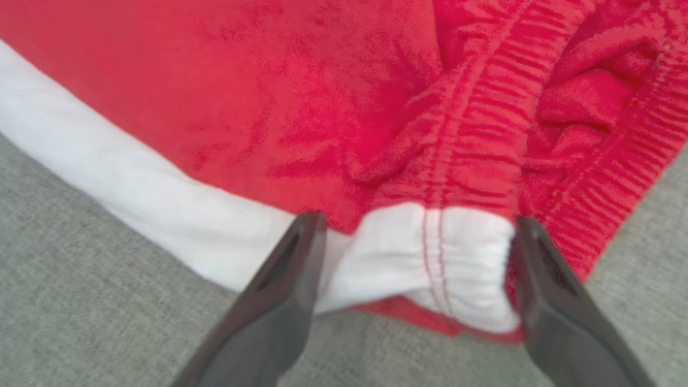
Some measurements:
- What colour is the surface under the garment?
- The surface is grey.
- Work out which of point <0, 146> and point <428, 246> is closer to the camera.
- Point <428, 246>.
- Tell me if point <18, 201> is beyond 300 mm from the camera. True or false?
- False.
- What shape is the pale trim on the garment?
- A long, narrow strip
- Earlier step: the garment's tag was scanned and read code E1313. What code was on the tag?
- E1313
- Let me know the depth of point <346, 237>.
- 117 mm.
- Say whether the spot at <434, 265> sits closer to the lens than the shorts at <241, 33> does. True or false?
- True.
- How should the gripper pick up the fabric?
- Pinch the gathered edge gently but firmly, then lift slowly so the soft cloth doesn't slip or snag.
